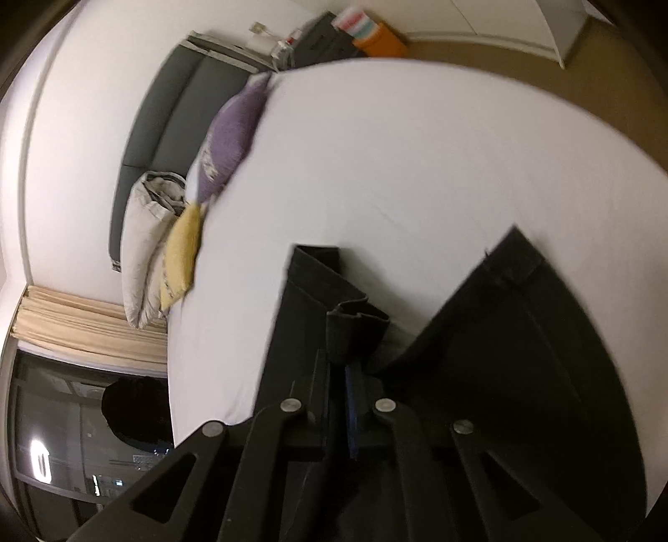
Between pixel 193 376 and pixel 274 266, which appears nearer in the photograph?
pixel 274 266

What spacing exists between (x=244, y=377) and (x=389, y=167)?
0.322 m

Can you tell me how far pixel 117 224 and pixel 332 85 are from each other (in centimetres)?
210.6

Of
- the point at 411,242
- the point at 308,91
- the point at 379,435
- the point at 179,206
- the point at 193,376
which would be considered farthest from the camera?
the point at 179,206

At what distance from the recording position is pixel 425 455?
0.170 feet

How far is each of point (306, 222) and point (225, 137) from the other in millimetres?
616

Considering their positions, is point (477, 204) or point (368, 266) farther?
point (368, 266)

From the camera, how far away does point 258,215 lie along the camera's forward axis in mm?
421

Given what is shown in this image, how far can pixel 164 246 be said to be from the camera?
4.362ft

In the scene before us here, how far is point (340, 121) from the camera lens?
10.99 inches

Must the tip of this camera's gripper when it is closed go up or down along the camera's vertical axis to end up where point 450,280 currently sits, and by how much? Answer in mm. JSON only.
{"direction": "up", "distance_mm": 40}

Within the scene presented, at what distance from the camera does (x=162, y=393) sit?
155.2 centimetres

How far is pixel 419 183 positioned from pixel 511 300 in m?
0.112

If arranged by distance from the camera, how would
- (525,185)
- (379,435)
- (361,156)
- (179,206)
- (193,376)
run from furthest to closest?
(179,206)
(193,376)
(361,156)
(525,185)
(379,435)

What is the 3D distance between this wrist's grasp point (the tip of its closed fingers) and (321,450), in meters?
0.066

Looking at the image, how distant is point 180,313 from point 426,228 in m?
1.176

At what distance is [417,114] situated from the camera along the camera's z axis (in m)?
0.181

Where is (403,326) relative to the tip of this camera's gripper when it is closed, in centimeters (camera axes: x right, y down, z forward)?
(4.4, -1.0, 2.8)

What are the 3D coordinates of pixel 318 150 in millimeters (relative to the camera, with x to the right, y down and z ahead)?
(-19, -179, 304)

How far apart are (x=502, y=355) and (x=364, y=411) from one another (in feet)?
0.238

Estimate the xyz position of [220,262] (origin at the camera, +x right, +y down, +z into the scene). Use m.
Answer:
(-0.264, -0.054, 0.559)

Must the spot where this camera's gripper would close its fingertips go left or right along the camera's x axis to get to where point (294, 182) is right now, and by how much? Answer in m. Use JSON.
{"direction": "left", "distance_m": 0.055}

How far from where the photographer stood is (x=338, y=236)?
0.231 m

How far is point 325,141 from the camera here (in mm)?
296

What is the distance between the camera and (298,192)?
319 millimetres

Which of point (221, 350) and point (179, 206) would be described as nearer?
point (221, 350)

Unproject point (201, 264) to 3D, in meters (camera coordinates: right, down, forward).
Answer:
(-0.443, -0.070, 0.782)
